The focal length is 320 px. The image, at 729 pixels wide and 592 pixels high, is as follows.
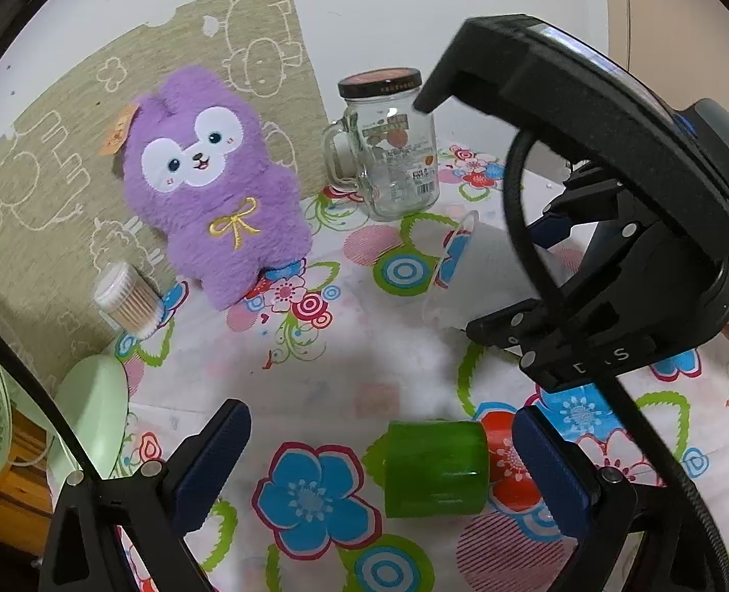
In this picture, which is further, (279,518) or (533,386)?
(533,386)

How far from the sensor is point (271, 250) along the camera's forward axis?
26.6cm

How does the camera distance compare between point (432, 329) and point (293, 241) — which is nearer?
point (432, 329)

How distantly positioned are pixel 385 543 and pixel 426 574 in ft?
0.10

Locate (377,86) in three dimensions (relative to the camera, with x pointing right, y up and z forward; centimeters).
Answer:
(0.8, 16.3, 20.5)

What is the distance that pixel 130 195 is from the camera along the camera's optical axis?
0.20 meters

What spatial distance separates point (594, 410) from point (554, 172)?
2.134ft

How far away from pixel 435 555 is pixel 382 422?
3.49 inches

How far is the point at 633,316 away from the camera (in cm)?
6.4

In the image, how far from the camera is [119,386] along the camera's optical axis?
9.26 inches

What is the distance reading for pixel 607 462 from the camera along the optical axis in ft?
0.41

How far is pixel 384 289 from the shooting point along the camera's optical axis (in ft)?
0.82

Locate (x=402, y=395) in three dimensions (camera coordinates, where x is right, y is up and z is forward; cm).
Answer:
(2.4, -6.2, 18.9)

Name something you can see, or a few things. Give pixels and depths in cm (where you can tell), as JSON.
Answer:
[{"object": "cotton swab tub", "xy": [128, 301], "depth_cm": 25.0}, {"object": "green translucent cup", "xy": [435, 470], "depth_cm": 11.6}, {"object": "lidded glass mug jar", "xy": [392, 145]}, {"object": "purple plush toy", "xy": [213, 181], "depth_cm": 21.3}]

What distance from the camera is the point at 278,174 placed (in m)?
0.25

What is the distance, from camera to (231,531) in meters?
0.15

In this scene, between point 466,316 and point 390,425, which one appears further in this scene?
point 466,316

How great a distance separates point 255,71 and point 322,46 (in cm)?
8.6
